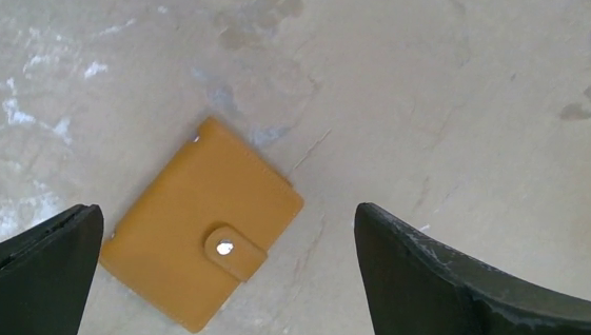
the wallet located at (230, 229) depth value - 26.2 cm
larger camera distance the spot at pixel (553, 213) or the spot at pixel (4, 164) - the spot at pixel (553, 213)
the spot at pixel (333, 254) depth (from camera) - 31.1 cm
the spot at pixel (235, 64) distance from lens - 26.9 cm
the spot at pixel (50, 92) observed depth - 23.5 cm
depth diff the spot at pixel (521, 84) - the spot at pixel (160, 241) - 9.0 cm
